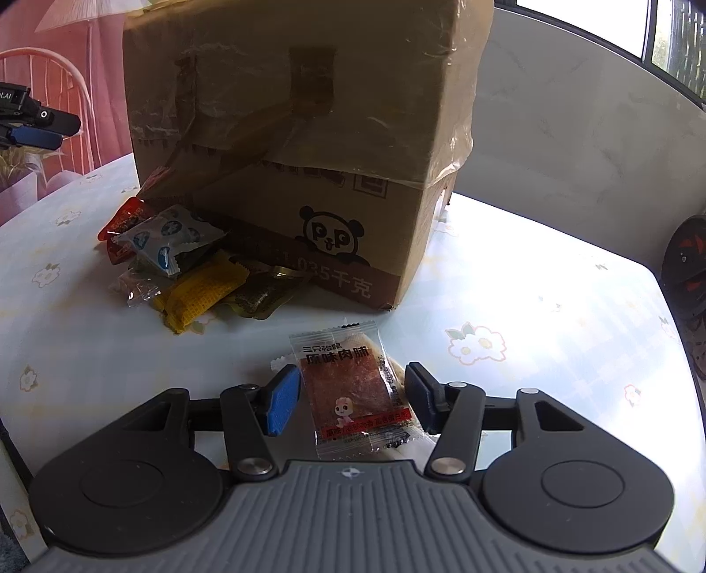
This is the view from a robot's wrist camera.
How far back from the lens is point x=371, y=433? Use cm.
11.7 centimetres
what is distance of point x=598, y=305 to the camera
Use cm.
26.2 centimetres
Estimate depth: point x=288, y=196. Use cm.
21.0 centimetres
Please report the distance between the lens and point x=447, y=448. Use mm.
64 millimetres
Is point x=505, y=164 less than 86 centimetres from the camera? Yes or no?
No
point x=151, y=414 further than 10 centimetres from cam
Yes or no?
No
